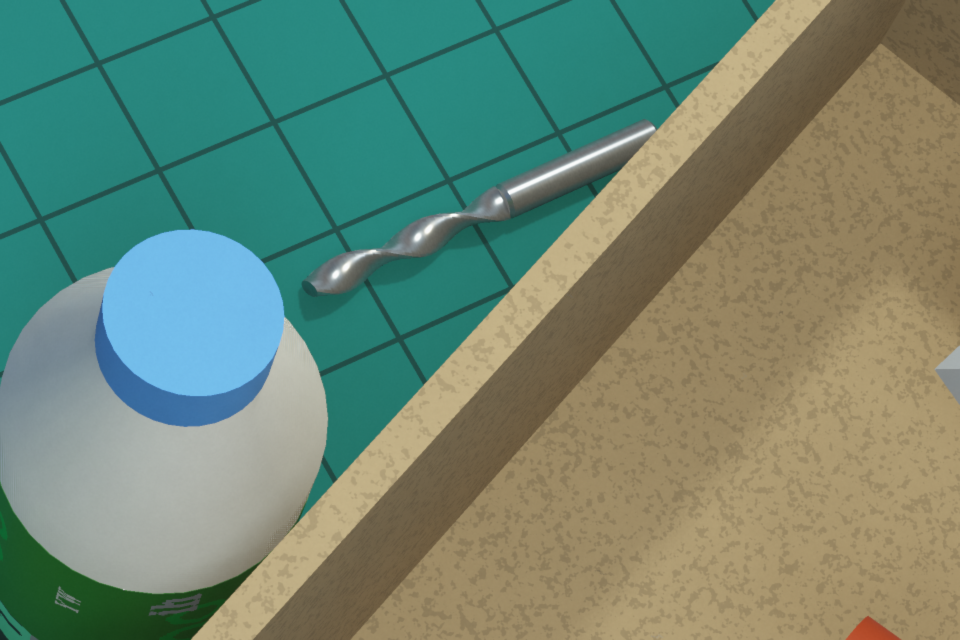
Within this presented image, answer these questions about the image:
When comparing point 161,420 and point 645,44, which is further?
point 645,44

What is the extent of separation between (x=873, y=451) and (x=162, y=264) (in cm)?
21.4

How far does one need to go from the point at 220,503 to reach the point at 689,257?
0.183 m

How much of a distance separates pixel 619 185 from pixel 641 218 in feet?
0.034

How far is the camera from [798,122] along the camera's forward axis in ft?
2.569

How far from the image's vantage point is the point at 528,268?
2.560ft

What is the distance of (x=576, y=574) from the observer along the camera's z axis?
750mm

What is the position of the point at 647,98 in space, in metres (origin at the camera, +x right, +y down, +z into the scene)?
(0.036, -0.048, 0.803)

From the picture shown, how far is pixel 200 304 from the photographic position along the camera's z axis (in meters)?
0.610

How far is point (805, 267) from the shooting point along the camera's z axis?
79.0 cm

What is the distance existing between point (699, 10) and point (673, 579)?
0.443 ft

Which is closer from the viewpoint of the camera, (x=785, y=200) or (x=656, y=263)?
(x=656, y=263)

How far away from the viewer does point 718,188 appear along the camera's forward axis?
738 millimetres

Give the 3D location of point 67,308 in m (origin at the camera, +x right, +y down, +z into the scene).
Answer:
(-0.071, -0.002, 0.640)

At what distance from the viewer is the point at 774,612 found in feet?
2.478

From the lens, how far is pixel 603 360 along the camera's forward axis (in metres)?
0.771
